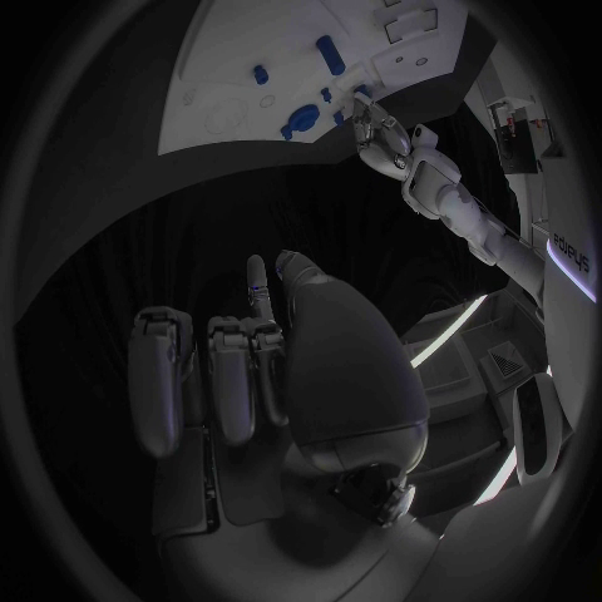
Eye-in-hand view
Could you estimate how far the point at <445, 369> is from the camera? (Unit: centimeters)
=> 167.6 centimeters
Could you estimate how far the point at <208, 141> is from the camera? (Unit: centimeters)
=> 20.1 centimeters
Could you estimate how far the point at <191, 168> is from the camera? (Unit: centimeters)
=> 24.3 centimeters
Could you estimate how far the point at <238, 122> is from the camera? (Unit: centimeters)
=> 19.7 centimeters
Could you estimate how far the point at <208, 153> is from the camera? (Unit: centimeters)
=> 23.5 centimeters
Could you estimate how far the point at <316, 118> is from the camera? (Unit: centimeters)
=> 25.4 centimeters
